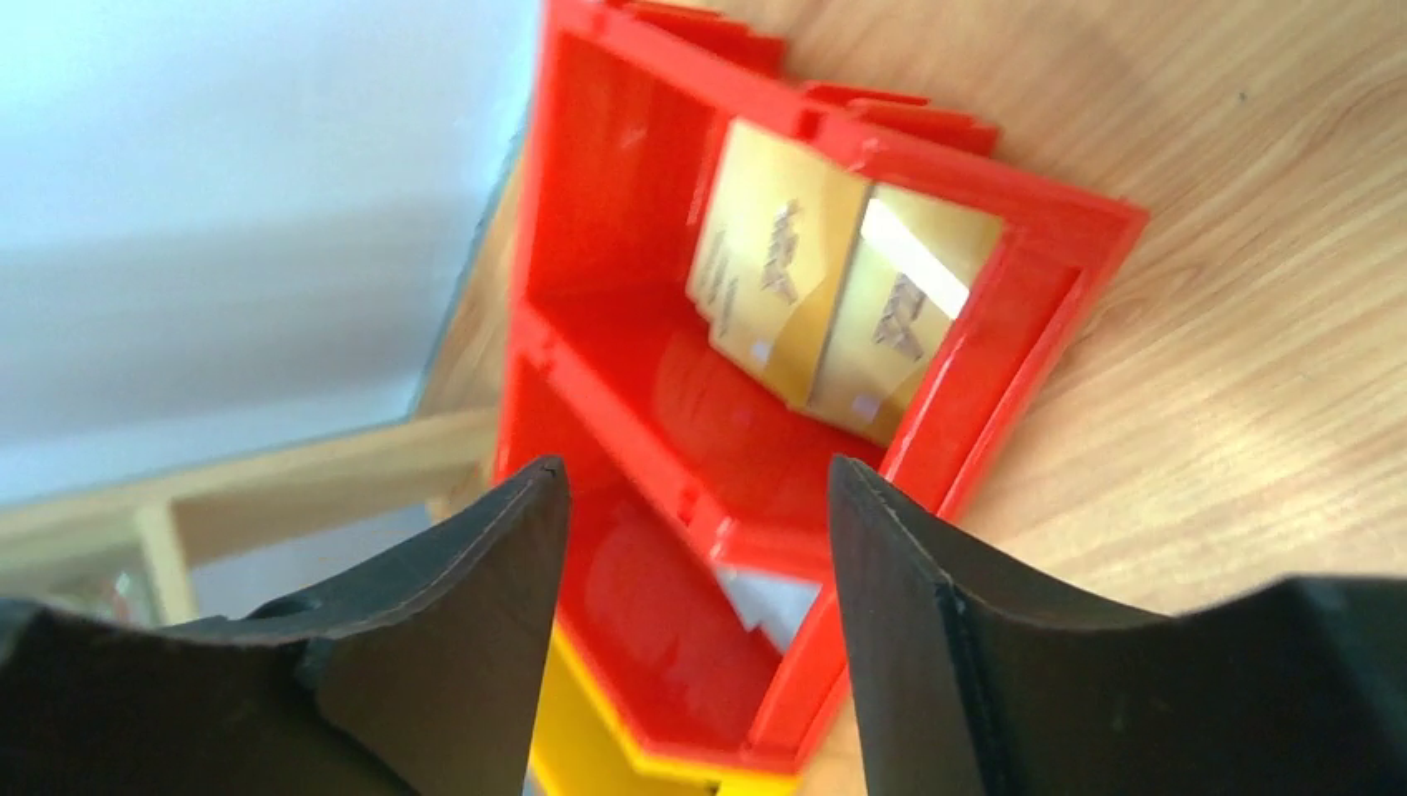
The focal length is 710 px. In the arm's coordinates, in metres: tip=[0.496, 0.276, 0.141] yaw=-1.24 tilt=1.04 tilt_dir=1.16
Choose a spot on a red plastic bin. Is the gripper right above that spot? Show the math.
Red plastic bin: at (749, 480)
Going straight down, the gripper lands at: (900, 412)
Gap right in the image ≈ -0.042 m
Gap up in the image ≈ -0.028 m
Image right, in the arm's axes = (cos(yaw), sin(yaw)) = (cos(-1.24), sin(-1.24)) = (0.325, -0.946)
Image up, in the arm's axes = (-sin(yaw), cos(yaw)) = (0.946, 0.325)
Move = gap right × image right + gap up × image up = -0.042 × (0.325, -0.946) + (-0.028) × (0.946, 0.325) = (-0.040, 0.031) m
Target = tip + move = (0.496, 0.276) + (-0.040, 0.031) = (0.456, 0.307) m
Length of the move = √((-0.040)² + 0.031²) = 0.051 m
Lined up (within 0.02 m)? 0.051 ≥ 0.02, so no
